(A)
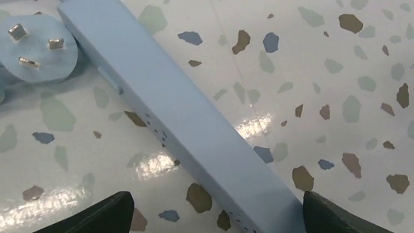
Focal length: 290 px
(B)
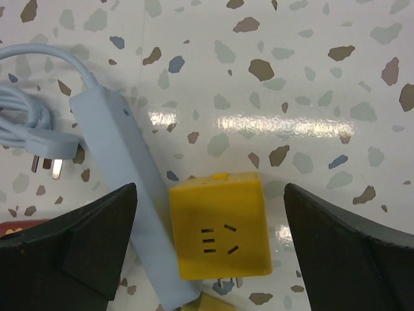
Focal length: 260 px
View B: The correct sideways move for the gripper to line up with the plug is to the left.
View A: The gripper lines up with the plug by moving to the left.
